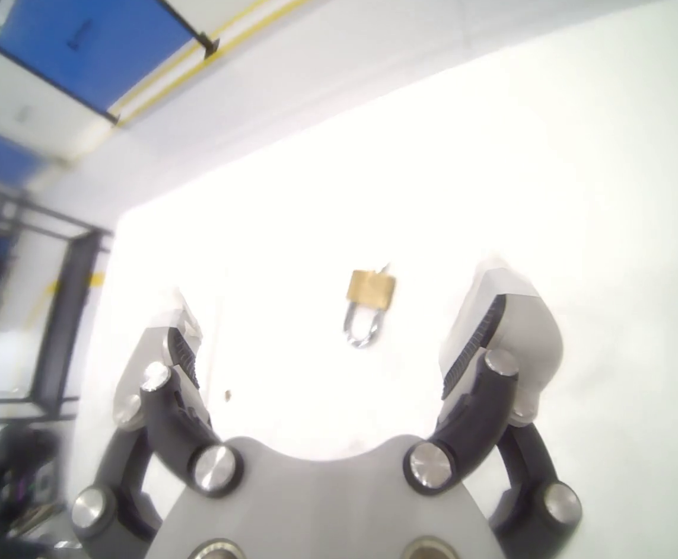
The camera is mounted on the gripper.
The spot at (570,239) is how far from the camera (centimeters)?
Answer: 21.9
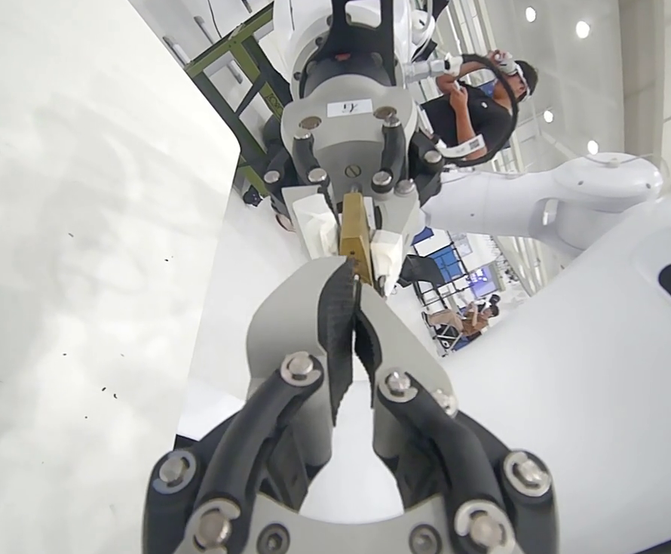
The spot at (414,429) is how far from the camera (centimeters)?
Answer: 7.4
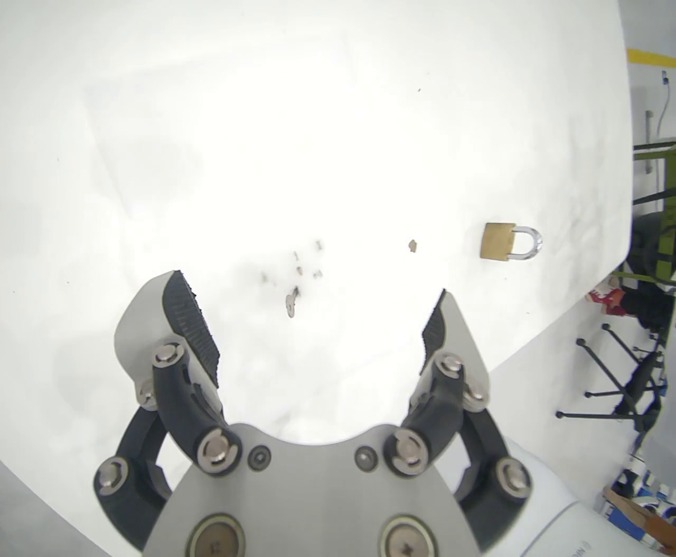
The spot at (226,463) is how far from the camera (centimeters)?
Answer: 5.5
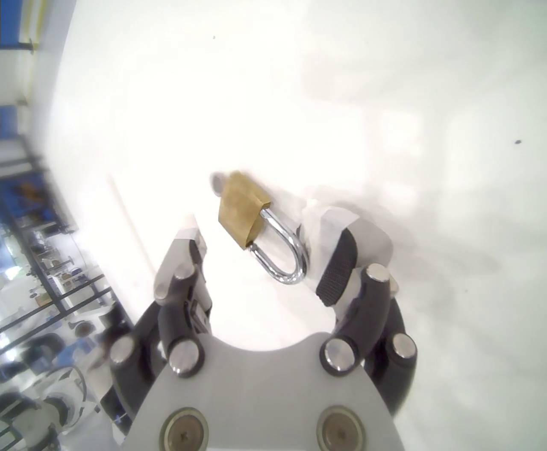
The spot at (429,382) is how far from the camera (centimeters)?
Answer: 11.7
